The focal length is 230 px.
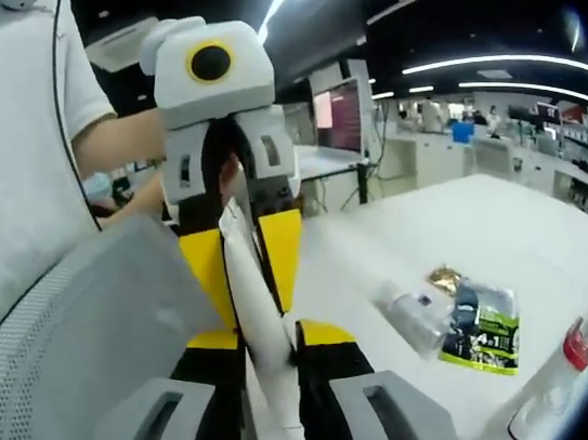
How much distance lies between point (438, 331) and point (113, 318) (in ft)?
1.103

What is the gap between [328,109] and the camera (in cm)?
73.8

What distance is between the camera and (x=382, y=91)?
447.0cm

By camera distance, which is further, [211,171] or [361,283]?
[361,283]

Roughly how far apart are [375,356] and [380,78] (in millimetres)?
5735

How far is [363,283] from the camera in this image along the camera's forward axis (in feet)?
1.137

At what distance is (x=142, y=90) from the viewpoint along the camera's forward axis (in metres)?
3.240

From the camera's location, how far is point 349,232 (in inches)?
20.54

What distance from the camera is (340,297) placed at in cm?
32.7

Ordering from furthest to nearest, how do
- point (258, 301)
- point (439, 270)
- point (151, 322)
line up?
point (439, 270)
point (151, 322)
point (258, 301)

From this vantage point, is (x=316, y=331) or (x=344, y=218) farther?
(x=344, y=218)

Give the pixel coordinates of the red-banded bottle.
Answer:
[571, 358]

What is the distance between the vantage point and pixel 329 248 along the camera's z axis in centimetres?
47.4

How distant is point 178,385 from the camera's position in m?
0.050

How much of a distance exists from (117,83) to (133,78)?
0.317 meters

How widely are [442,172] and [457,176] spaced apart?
0.829ft

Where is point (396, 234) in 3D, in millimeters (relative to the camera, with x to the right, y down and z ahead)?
(231, 30, 477)

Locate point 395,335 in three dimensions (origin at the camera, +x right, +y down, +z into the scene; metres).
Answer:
(0.129, 0.141, 0.239)
